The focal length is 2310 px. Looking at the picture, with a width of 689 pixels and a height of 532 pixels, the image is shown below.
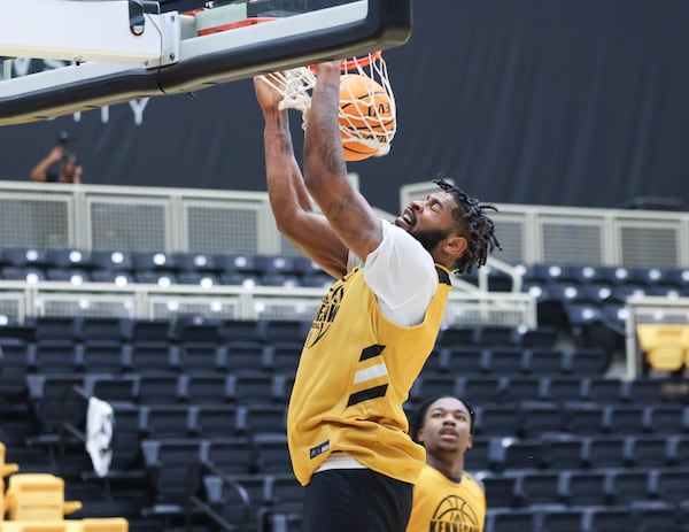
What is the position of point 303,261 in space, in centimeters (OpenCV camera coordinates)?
(-38, -4, 2166)

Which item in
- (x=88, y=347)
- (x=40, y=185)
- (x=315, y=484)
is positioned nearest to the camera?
(x=315, y=484)

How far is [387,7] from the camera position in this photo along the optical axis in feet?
15.4

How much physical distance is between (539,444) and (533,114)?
10477 mm

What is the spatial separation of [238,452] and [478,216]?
9.34 metres

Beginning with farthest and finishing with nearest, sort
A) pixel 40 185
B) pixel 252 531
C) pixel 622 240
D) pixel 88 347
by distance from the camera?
pixel 622 240 > pixel 40 185 > pixel 88 347 > pixel 252 531

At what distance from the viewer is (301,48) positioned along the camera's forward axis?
195 inches

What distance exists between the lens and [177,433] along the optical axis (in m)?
15.7

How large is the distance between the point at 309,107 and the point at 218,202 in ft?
53.6

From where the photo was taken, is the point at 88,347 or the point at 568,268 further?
the point at 568,268

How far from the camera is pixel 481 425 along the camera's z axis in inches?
699

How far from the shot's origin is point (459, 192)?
625cm

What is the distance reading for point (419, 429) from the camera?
9110 millimetres

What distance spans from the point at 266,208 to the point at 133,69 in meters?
17.0

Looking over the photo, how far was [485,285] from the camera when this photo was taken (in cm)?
2214

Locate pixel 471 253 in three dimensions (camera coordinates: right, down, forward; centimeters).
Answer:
(35, -3, 629)

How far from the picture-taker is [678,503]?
1683 centimetres

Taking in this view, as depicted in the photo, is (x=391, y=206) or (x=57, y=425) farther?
(x=391, y=206)

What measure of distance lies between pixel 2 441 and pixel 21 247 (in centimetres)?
509

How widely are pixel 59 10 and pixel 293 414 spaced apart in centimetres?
133

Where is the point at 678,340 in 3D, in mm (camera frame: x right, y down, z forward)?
(3052, 683, 21147)

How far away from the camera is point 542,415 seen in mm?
18184

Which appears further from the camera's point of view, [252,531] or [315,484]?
[252,531]
